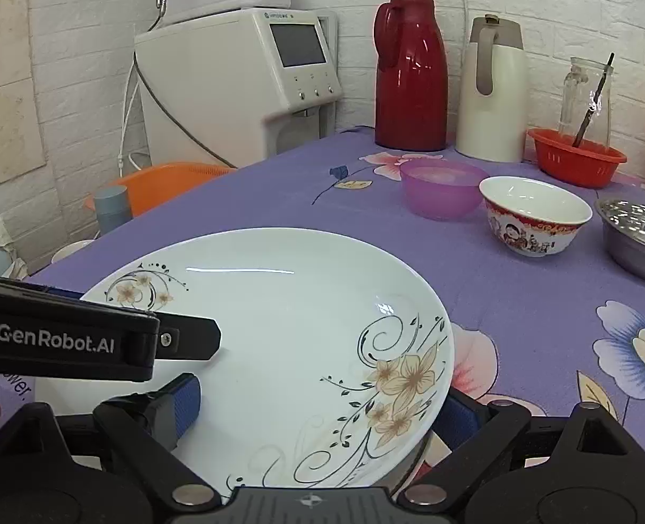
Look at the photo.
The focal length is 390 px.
larger camera distance the surface at (409, 121) or the surface at (316, 239):
The surface at (409, 121).
the surface at (585, 140) distance from lens:
53.0 cm.
closer to camera (the surface at (242, 312) vs the surface at (258, 87)):
The surface at (242, 312).
distance between the surface at (585, 140) and the surface at (409, 121):
31.1 cm.
the surface at (524, 131) camera distance:
60.3 cm.
estimated 3D distance, the surface at (524, 131) to the surface at (316, 239):
58.6 cm.
measured depth of the surface at (458, 126):
65.1 cm.
